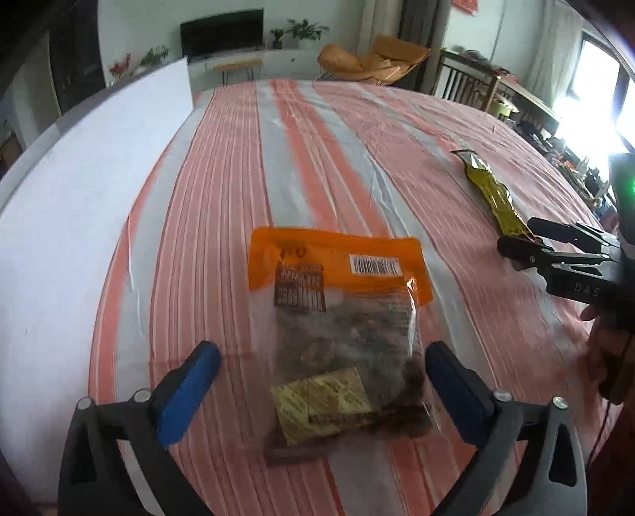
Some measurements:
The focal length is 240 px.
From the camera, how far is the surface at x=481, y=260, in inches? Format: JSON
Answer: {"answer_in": 6.1}
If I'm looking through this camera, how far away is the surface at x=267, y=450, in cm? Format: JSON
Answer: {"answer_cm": 8.5}
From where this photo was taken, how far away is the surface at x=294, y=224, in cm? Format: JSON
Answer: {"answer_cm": 16.0}
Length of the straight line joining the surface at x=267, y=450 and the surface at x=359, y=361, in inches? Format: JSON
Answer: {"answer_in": 2.3}
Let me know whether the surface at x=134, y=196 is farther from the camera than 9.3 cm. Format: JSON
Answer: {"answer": true}
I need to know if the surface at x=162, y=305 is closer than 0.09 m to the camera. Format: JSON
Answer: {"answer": false}
